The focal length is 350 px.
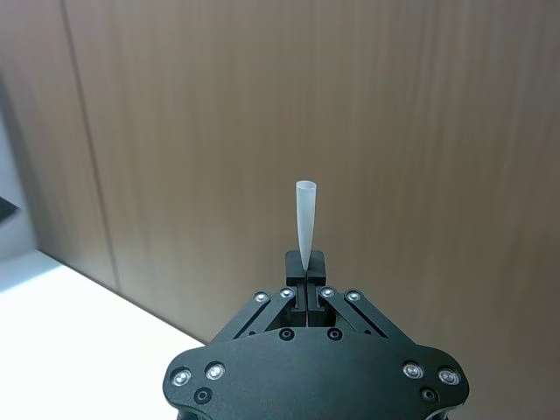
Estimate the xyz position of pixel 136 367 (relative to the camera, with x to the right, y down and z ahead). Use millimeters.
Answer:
(-221, 240, 520)

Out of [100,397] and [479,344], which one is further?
[100,397]

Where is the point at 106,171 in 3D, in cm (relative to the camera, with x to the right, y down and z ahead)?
(-31.1, -6.7, 60.7)

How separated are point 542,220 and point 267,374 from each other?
0.240 meters

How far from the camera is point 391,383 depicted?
11.5cm

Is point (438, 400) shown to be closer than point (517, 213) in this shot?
Yes

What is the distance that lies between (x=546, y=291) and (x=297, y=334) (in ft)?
0.768

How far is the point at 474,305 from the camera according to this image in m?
0.293

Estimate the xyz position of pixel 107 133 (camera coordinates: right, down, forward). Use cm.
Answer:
(-29.2, -12.8, 57.2)

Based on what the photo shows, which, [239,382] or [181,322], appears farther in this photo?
[181,322]

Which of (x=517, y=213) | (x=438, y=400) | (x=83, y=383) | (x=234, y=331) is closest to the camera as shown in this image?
(x=438, y=400)

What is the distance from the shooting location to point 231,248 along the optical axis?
453 mm

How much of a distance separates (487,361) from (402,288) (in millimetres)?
92

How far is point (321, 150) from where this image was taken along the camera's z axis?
335mm

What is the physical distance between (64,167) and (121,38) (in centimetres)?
36.1

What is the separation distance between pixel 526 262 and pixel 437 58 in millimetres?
170

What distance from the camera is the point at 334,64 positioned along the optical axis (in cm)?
30.4

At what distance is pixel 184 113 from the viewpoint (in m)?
0.438

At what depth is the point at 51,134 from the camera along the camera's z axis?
711 mm

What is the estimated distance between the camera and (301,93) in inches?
13.02

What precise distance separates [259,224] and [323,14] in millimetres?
228

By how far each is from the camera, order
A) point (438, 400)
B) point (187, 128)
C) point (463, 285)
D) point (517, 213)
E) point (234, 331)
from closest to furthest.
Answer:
point (438, 400), point (234, 331), point (517, 213), point (463, 285), point (187, 128)

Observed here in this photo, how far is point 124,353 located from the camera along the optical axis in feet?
1.793
